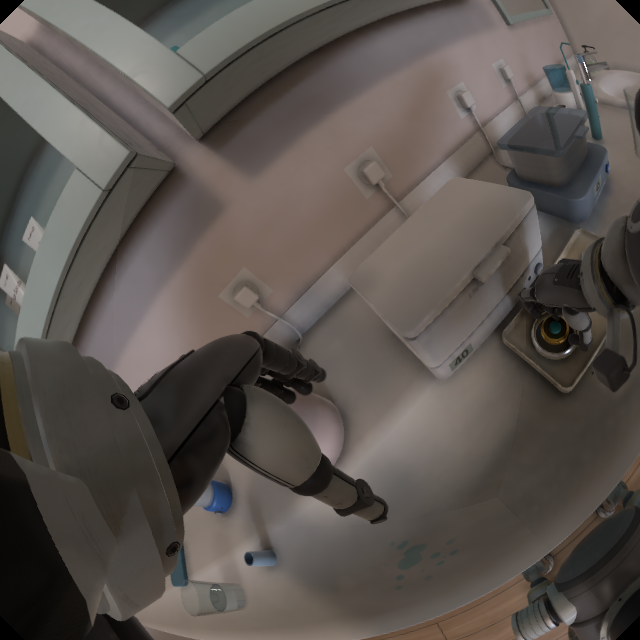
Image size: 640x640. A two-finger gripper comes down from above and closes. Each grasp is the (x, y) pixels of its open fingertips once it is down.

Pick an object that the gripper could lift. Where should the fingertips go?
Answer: [[259, 540], [274, 575]]

